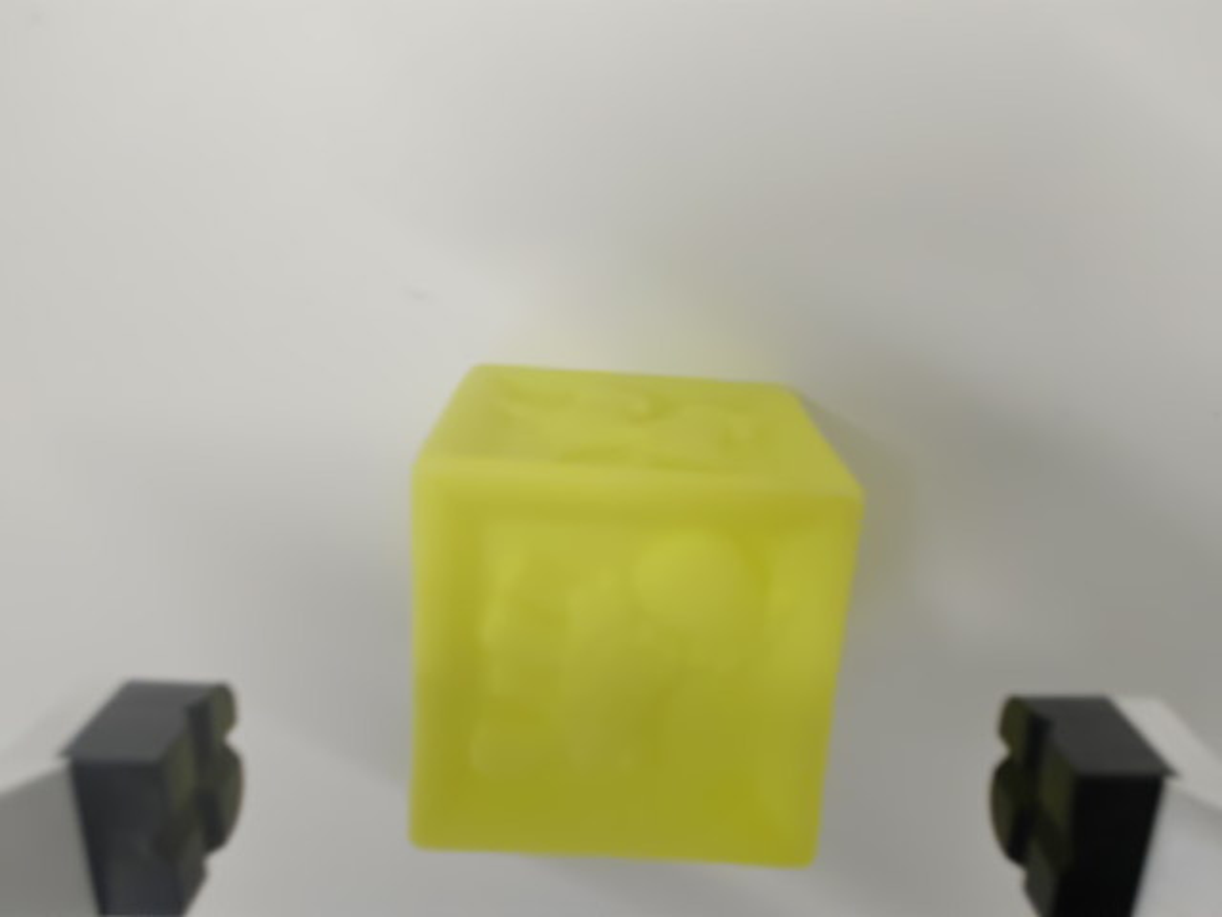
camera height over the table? around 161 mm
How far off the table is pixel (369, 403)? around 0 mm
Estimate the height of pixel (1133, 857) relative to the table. around 84 mm
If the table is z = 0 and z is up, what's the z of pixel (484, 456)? around 47 mm
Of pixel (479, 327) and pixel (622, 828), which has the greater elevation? pixel (622, 828)
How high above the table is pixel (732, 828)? around 52 mm
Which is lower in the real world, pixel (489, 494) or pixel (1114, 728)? pixel (489, 494)
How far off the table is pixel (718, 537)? around 49 mm
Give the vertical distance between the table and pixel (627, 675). around 49 mm
